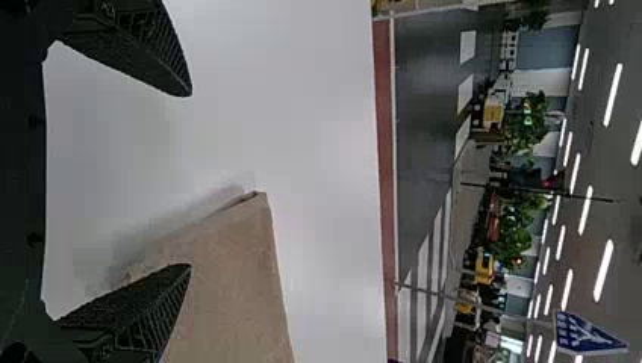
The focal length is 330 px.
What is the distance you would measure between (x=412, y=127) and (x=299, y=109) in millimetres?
3565

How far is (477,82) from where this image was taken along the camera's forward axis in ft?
27.812

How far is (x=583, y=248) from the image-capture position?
709.4cm

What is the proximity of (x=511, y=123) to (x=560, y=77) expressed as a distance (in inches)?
233.44

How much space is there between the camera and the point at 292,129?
0.441 meters

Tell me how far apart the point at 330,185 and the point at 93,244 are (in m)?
0.347

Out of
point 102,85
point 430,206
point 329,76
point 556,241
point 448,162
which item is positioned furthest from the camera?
point 556,241

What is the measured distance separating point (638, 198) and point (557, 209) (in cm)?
624.0

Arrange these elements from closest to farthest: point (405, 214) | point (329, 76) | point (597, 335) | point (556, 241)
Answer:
point (329, 76) < point (597, 335) < point (405, 214) < point (556, 241)

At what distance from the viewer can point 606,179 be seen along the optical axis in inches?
247.76

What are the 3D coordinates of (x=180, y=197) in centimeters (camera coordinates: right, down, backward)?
(-13.6, 1.7, -31.7)

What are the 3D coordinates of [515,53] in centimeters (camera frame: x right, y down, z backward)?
(742.9, -484.4, -1242.3)

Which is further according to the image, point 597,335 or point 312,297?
point 597,335

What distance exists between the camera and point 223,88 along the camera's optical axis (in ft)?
1.120

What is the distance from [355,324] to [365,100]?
45.6 cm

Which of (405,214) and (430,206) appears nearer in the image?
(405,214)

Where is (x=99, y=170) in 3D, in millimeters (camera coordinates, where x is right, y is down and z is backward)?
(-172, -8, -252)

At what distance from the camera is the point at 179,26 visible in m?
0.292

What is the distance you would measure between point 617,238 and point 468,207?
395.1 centimetres

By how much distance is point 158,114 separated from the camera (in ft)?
0.945

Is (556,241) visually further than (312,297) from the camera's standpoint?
Yes

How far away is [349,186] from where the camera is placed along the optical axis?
0.591 meters

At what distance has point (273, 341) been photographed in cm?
41.4
